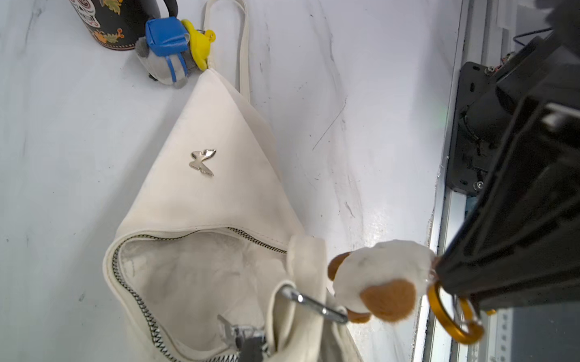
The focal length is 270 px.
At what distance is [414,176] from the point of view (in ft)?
1.233

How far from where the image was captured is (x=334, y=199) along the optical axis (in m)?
0.346

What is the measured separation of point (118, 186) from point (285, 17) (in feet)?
1.074

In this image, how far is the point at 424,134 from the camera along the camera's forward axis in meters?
0.398

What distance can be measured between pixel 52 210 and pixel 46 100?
0.453 feet

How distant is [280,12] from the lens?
16.62 inches

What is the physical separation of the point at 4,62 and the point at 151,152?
228 mm

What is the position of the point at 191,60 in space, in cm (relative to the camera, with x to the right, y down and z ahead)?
(-12.3, -14.0, 33.3)

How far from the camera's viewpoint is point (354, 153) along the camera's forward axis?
371mm

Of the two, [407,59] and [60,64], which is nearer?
[60,64]

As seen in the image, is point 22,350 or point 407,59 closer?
point 22,350

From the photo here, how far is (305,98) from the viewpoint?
38.3 cm

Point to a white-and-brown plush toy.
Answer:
[378,282]

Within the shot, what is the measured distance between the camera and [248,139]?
0.314 meters

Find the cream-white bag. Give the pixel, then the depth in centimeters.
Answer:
(218, 185), 28.2 centimeters

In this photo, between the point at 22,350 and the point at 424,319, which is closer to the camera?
the point at 22,350

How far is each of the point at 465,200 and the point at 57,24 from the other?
1.940 ft

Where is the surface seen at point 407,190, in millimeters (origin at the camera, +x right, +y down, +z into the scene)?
(148, 13, 368)

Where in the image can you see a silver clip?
[316,307]

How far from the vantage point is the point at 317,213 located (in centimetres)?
33.7
